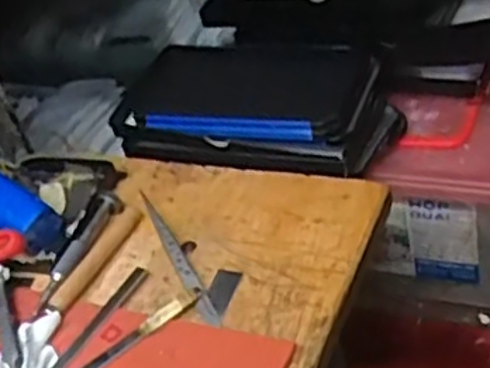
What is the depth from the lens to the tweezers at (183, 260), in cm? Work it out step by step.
Edge pixels: (140, 193), (217, 325)
Physical size across the view ≈ 10.0 cm
Size in the image = √((217 - 140)² + (325 - 193)²) = 153 px
Focal length ≈ 820 px
Depth = focal length · physical size / size in the image = 820 · 10.0 / 153 = 53.6 cm
